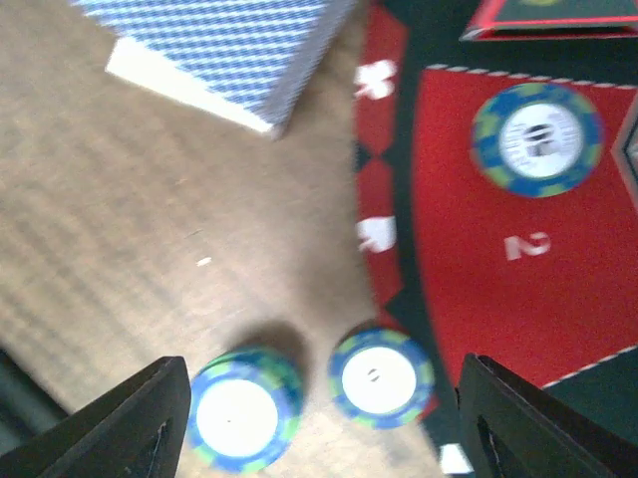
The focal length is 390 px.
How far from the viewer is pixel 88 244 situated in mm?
166

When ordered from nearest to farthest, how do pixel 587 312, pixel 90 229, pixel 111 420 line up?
1. pixel 111 420
2. pixel 587 312
3. pixel 90 229

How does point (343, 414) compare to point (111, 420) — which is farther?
point (343, 414)

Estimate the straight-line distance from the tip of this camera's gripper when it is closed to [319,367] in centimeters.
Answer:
6.6

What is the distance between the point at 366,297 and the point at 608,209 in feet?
0.315

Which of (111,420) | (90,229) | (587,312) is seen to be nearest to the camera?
(111,420)

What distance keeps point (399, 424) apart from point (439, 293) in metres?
0.054

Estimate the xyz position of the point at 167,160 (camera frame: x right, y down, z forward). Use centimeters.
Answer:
(-6.2, -3.3, 16.1)

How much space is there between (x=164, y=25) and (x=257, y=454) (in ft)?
0.488

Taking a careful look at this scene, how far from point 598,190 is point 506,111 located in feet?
0.151

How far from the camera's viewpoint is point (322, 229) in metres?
0.156

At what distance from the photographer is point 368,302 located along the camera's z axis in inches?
6.11

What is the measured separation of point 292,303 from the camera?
0.158 metres

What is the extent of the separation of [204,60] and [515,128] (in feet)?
0.360

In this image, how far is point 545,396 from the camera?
70mm

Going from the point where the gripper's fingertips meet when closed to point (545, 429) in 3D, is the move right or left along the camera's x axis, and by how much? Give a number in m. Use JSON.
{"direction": "right", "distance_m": 0.036}

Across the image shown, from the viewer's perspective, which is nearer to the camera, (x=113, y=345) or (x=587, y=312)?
(x=587, y=312)

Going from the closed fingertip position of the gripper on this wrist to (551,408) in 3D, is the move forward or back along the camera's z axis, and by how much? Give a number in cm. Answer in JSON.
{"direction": "back", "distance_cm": 2.9}

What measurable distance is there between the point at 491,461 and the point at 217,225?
0.123 m

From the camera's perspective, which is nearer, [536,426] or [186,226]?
[536,426]

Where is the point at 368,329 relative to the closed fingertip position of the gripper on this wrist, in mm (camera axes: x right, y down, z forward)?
(19, 2, 60)

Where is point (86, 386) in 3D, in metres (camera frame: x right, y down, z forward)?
(-0.101, 0.065, 0.169)

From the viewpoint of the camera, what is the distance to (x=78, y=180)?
0.543 feet

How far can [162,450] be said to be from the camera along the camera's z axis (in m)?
0.086

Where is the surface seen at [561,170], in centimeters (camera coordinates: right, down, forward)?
(8.7, -2.4, 13.7)

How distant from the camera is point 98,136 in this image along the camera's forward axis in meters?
0.164

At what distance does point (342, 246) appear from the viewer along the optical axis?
0.511 feet
